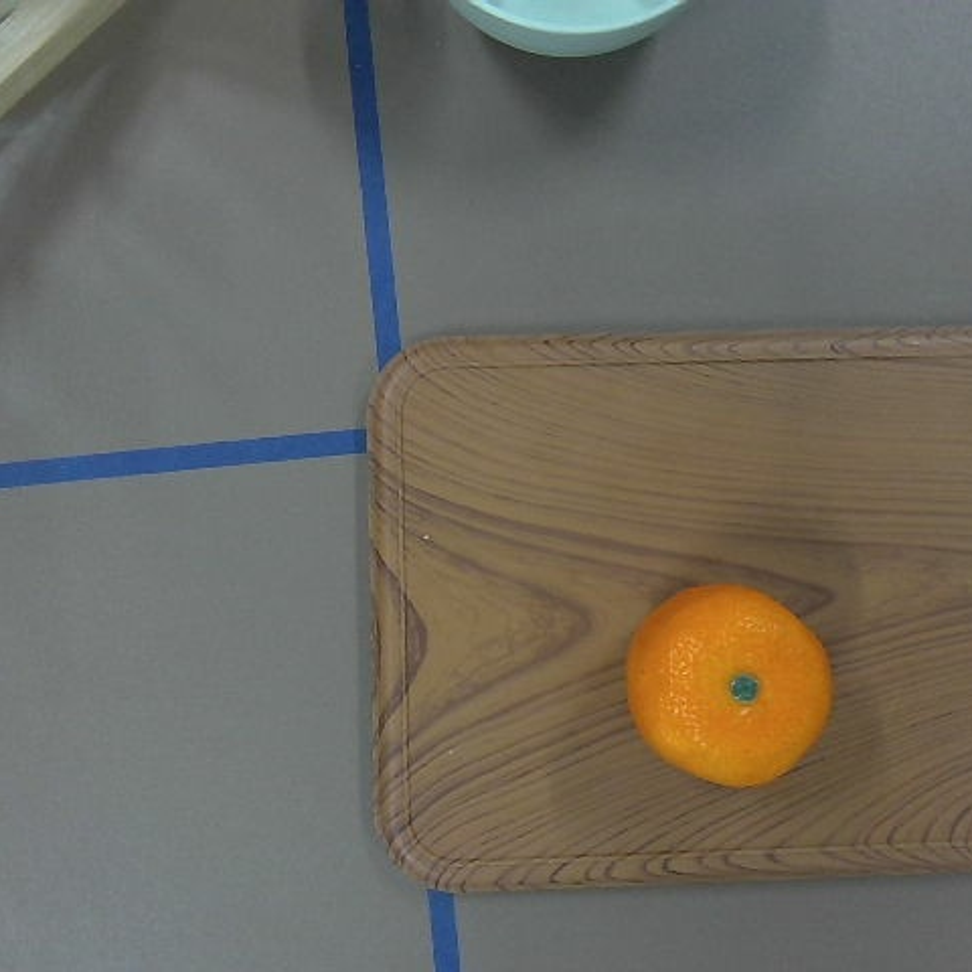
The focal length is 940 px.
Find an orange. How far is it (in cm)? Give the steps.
Pixel: (727, 677)
Edges: (654, 611), (801, 759)
Size in pixels = sqrt((801 - 654)^2 + (759 - 611)^2) = 209 px
Physical size: about 7.1 cm
Distance from the camera = focal length * physical size / size in pixels = 940 * 7.1 / 209 = 31.9 cm
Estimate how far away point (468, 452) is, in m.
0.378
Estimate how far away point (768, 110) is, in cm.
40.0
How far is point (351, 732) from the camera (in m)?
0.374
